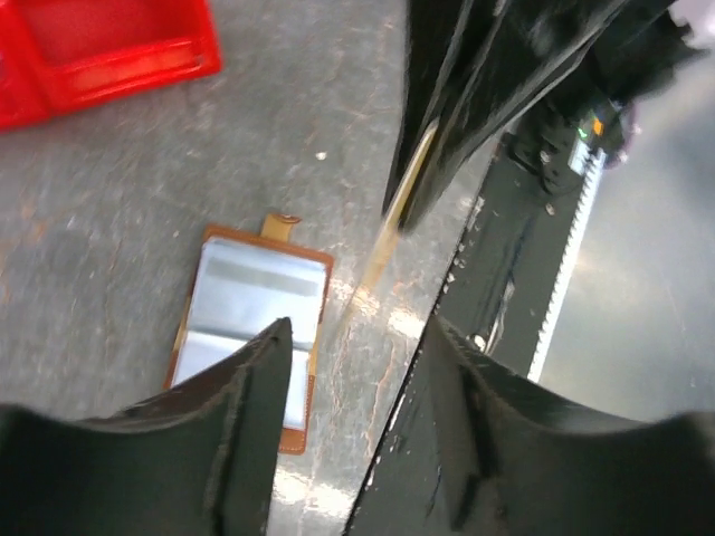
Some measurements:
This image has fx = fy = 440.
farther one between the spot at (43, 93) and the spot at (656, 68):
the spot at (656, 68)
the spot at (20, 225) z distance from camera:
296 mm
distance from the spot at (473, 21) to the spot at (425, 192):
49 mm
depth reading for the spot at (1, 258):
290 mm
lens-to-spot at (525, 316) distance:
427 mm
